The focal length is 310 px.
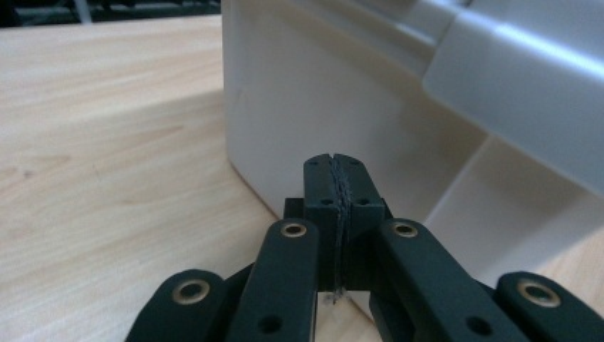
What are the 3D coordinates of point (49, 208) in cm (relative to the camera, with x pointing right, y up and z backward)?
(-13.6, -2.0, -16.4)

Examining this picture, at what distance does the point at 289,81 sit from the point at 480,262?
8.4cm

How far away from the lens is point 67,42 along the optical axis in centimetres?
28.8

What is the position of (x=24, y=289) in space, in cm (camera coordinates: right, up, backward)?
(-12.2, -5.2, -13.5)

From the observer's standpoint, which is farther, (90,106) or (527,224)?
(90,106)

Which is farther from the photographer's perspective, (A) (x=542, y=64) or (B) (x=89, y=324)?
(B) (x=89, y=324)

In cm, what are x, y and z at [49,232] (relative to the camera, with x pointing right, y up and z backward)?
(-12.8, -3.1, -15.5)

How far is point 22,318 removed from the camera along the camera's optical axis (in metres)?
0.127

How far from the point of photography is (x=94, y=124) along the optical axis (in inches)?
8.49

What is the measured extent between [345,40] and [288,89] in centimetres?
3.7

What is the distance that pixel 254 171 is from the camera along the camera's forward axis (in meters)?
0.182

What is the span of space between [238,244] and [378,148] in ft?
0.345

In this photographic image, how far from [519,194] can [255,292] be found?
0.230 feet

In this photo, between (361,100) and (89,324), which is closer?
(361,100)

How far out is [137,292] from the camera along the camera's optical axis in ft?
0.465

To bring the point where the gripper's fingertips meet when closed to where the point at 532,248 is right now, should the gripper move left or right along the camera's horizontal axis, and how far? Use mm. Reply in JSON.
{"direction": "right", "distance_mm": 53}

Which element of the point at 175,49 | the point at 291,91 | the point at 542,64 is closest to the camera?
the point at 542,64

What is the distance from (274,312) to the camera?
4.9 centimetres

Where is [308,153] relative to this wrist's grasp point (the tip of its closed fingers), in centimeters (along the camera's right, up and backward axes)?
(-0.7, 1.5, -1.4)

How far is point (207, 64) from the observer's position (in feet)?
0.986

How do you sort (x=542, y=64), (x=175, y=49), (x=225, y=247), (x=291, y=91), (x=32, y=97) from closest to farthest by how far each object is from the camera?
1. (x=542, y=64)
2. (x=291, y=91)
3. (x=225, y=247)
4. (x=32, y=97)
5. (x=175, y=49)

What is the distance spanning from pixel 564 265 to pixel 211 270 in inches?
8.58

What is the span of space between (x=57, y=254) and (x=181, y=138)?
3.96 inches

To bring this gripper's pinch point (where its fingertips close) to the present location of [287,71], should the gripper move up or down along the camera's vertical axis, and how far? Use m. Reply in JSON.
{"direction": "up", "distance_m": 0.043}

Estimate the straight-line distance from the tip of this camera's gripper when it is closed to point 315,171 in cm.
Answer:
2.4

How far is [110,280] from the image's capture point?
14.3 centimetres

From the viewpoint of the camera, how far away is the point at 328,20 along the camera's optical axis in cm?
8.4
